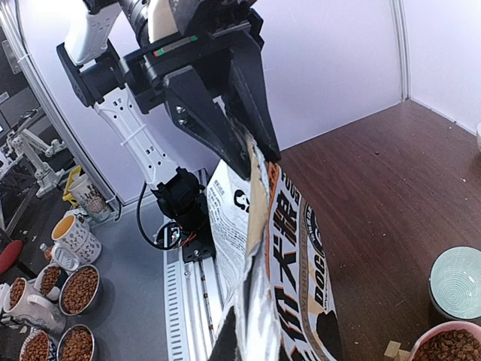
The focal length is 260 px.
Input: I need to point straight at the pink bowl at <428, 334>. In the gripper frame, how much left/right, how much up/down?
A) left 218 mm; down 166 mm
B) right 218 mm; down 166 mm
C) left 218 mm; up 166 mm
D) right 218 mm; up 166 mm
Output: B
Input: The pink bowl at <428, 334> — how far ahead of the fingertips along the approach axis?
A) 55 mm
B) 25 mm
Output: A
